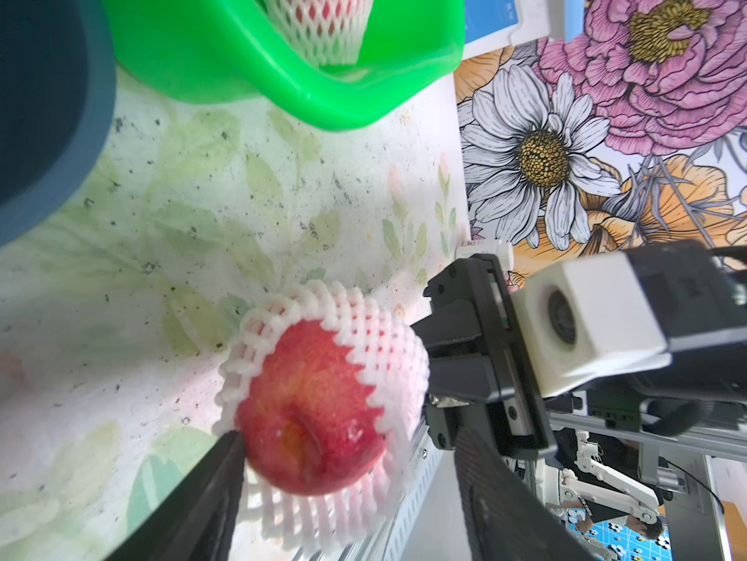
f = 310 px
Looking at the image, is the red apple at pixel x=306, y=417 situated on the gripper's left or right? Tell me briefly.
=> The lateral correction needed for the red apple at pixel x=306, y=417 is to the left.
